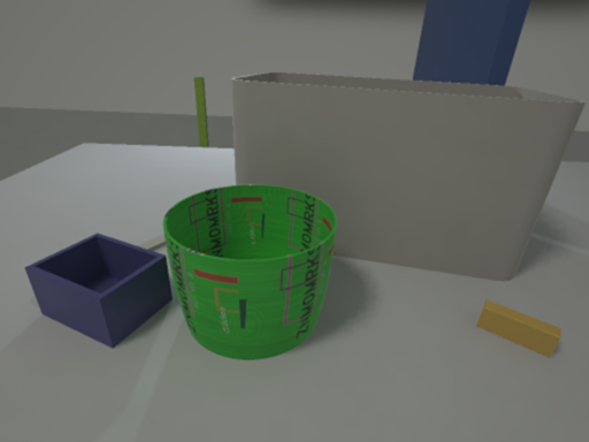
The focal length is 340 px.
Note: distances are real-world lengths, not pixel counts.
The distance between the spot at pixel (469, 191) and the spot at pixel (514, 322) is 11.3 centimeters.
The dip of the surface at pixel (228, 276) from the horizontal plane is 89 deg.
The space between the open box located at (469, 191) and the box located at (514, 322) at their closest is 6.2 centimeters.
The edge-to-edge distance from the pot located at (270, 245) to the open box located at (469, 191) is 3.9 centimeters.
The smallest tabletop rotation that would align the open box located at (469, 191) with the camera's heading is 79 deg.
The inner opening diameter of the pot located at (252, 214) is 11.8 centimeters.
